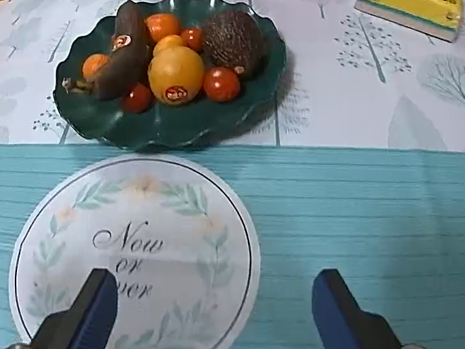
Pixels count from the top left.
Question: To reach the dark brown banana starting at the rough dark avocado, which would be the wrong way to move in the image, right or left?
[1] right [2] left
Answer: [1]

Question: If you edit the photo so the dark brown banana and the rough dark avocado trade places, would the dark brown banana then be on the left or right of the rough dark avocado?
[1] left [2] right
Answer: [2]

